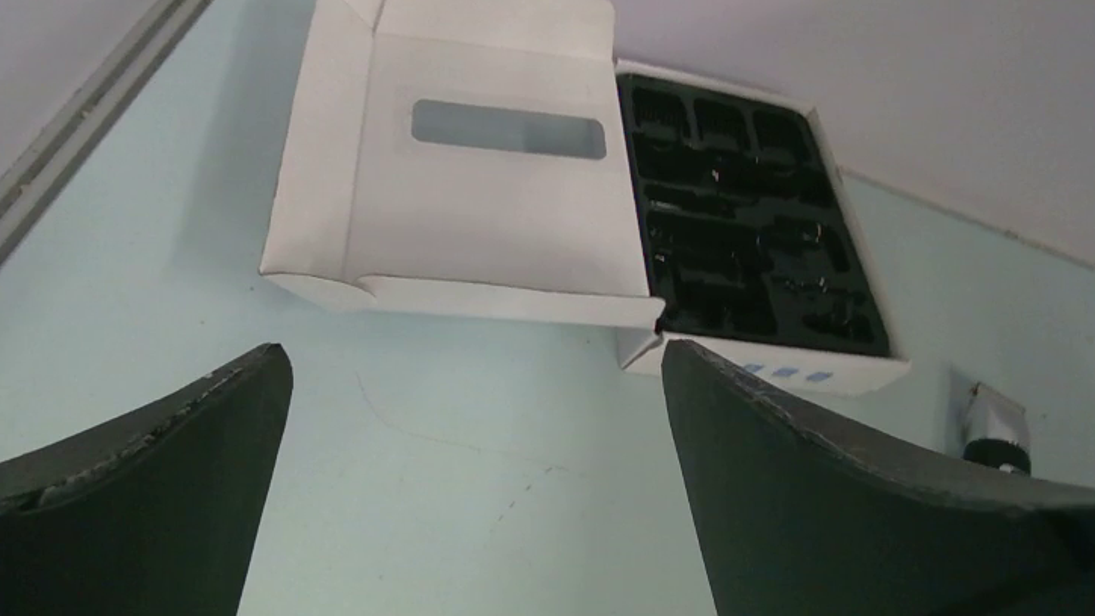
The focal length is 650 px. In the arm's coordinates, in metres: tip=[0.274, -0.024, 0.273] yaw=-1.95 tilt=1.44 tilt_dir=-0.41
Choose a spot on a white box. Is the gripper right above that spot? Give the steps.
White box: at (437, 220)
Where the gripper would land: (360, 558)
Offset right in the image ≈ 0.028 m
Offset up in the image ≈ 0.213 m
Image right, in the arm's axes = (cos(yaw), sin(yaw)) = (cos(-1.95), sin(-1.95)) = (-0.370, -0.929)
Image up, in the arm's axes = (-sin(yaw), cos(yaw)) = (0.929, -0.370)
Move = offset right × image right + offset up × image up = 0.028 × (-0.370, -0.929) + 0.213 × (0.929, -0.370) = (0.188, -0.105) m
Goal = tip + move = (0.274, -0.024) + (0.188, -0.105) = (0.462, -0.129) m
Distance to move = √(0.188² + (-0.105)²) = 0.215 m
Lined up (within 0.02 m)? 0.215 ≥ 0.02, so no
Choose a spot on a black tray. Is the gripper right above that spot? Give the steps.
Black tray: at (755, 270)
Where the gripper would land: (360, 558)
Offset right in the image ≈ 0.272 m
Offset up in the image ≈ 0.205 m
Image right, in the arm's axes = (cos(yaw), sin(yaw)) = (cos(-1.95), sin(-1.95)) = (-0.370, -0.929)
Image up, in the arm's axes = (-sin(yaw), cos(yaw)) = (0.929, -0.370)
Move = offset right × image right + offset up × image up = 0.272 × (-0.370, -0.929) + 0.205 × (0.929, -0.370) = (0.090, -0.329) m
Goal = tip + move = (0.274, -0.024) + (0.090, -0.329) = (0.364, -0.353) m
Distance to move = √(0.090² + (-0.329)²) = 0.341 m
Lined up (within 0.02 m)? 0.341 ≥ 0.02, so no
